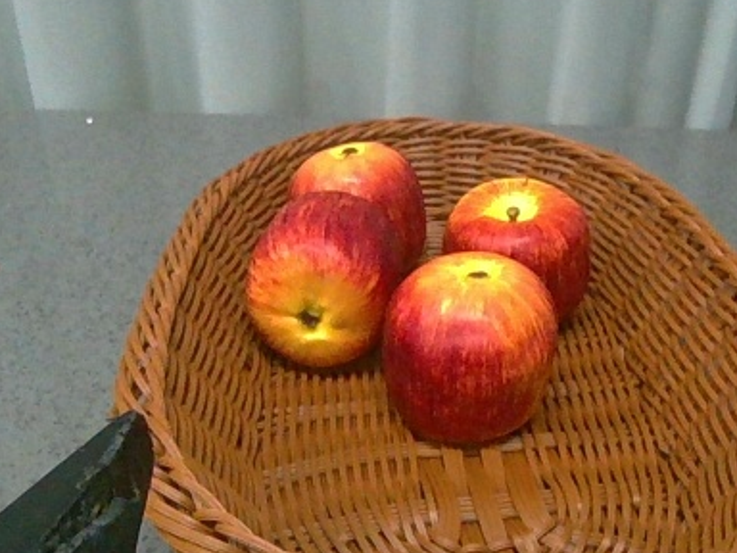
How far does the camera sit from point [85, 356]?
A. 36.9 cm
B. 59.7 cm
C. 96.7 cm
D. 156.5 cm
A. 36.9 cm
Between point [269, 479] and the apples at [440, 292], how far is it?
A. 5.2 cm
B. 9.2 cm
B. 9.2 cm
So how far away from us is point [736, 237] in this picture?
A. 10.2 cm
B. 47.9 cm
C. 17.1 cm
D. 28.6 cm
B. 47.9 cm
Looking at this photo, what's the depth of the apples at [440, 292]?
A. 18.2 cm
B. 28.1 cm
B. 28.1 cm
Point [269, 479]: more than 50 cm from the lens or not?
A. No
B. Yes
A. No
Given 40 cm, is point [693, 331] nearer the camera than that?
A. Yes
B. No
A. Yes
